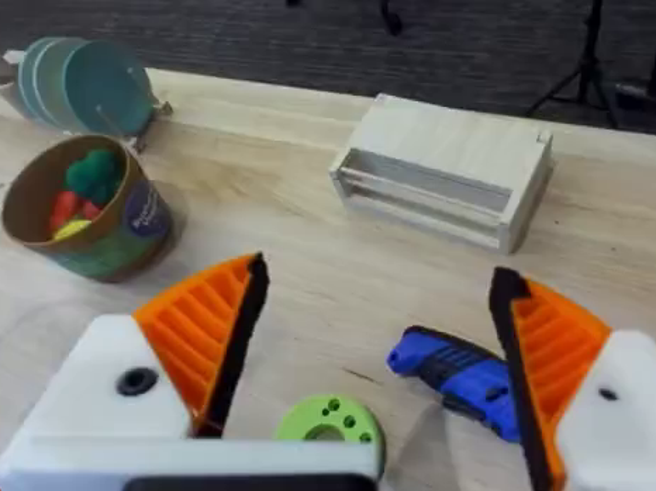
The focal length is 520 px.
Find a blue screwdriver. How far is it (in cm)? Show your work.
Location: (453, 379)
Endpoints: (448, 406), (481, 348)
Size in pixels = √((481 - 448)² + (406 - 348)²) = 67 px
Actual size ≈ 5.3 cm
Distance = focal length × actual size / size in pixels = 520 × 5.3 / 67 = 41.1 cm
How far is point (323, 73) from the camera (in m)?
2.05
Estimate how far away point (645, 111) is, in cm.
154.2
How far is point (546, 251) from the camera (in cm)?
46.5
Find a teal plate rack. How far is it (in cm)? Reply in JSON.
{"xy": [79, 85], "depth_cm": 59.6}
